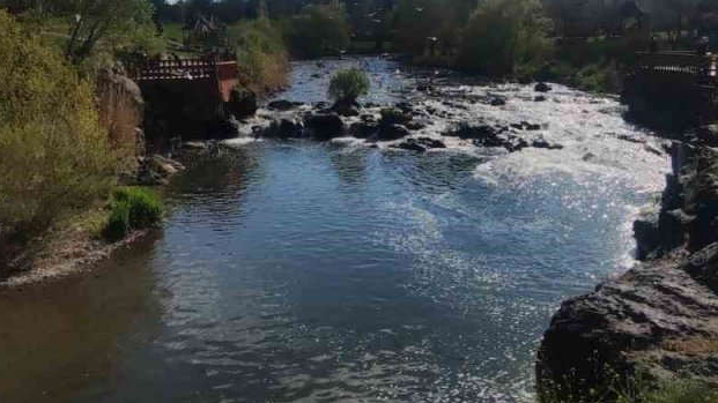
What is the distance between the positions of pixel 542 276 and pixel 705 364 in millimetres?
8696

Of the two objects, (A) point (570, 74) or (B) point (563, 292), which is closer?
(B) point (563, 292)

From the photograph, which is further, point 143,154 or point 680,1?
point 680,1

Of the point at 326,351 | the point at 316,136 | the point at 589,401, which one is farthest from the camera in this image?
the point at 316,136

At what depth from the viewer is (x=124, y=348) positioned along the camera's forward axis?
15407 millimetres

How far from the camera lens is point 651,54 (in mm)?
41309

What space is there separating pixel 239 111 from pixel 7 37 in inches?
928

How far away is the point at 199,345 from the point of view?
15.2 meters

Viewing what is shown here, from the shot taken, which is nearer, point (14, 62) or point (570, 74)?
point (14, 62)

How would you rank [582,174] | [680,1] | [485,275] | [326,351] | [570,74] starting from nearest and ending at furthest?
[326,351], [485,275], [582,174], [570,74], [680,1]

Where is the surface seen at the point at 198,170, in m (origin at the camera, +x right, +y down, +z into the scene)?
(-6.17, -1.24, 32.46)

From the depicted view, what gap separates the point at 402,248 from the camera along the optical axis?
20596 millimetres

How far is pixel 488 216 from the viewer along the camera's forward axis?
914 inches

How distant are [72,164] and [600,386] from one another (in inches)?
603

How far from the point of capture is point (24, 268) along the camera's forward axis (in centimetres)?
1987

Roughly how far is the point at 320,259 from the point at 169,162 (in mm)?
14414

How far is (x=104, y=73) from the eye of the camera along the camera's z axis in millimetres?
31192

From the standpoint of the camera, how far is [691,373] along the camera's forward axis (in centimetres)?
896

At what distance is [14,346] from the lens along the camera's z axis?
15756 millimetres

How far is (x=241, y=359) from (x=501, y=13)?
194 feet

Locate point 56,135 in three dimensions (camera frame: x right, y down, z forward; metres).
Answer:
(-7.44, -1.65, 20.90)

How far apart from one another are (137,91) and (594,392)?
28595mm

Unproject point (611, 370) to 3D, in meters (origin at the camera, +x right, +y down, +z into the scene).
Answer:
(3.06, 2.04, 9.95)
